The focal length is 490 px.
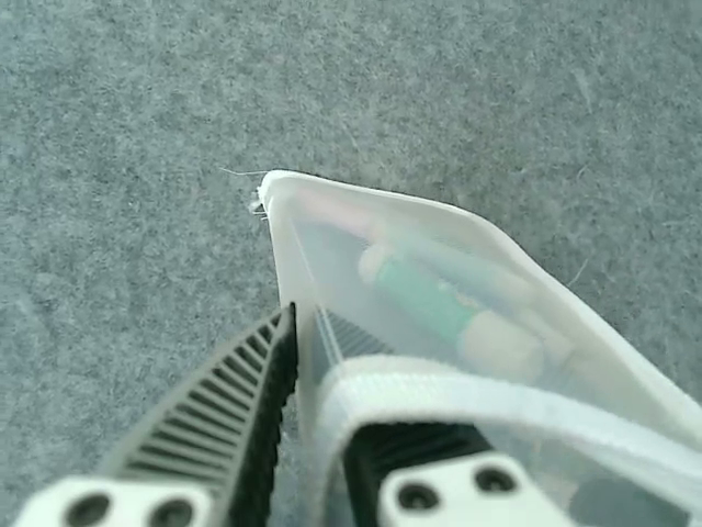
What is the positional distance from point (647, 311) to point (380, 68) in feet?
0.67

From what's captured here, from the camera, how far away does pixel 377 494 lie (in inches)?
3.03

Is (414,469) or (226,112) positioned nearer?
(414,469)

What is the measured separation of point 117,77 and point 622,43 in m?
0.28

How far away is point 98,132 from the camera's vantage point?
0.24 meters

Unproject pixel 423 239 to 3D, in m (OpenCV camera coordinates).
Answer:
(0.039, -0.015, 0.260)

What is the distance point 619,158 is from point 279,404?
0.26 m

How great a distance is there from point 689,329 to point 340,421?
0.28m

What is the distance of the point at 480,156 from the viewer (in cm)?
27.0

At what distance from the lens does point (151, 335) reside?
241 millimetres

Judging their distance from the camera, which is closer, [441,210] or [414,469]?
[414,469]

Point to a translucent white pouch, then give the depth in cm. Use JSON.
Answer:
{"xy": [516, 286], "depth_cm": 27.2}

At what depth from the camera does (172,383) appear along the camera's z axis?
24.2 centimetres

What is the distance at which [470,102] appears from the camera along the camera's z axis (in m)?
0.27

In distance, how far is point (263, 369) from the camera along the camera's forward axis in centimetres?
10.4

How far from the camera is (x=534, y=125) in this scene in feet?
0.90

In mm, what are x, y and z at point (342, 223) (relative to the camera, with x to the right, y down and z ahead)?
(-3, -23, 251)

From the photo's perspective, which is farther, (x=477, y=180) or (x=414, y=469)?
(x=477, y=180)
